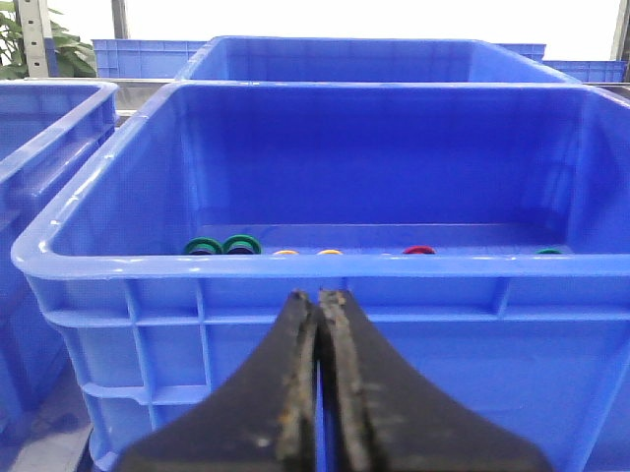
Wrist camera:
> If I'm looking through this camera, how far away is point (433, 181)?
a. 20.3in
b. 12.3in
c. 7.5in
a
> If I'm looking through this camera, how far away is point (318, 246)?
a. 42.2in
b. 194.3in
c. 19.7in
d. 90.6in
c
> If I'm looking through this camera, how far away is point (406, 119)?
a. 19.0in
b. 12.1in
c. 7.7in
a
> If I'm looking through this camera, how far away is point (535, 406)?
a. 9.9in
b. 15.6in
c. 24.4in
a
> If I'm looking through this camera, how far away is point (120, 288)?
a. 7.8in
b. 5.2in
a
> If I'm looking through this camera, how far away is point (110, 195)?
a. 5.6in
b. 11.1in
b
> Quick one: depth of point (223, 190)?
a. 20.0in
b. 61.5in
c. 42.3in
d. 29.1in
a
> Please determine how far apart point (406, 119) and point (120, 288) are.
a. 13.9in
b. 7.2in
a
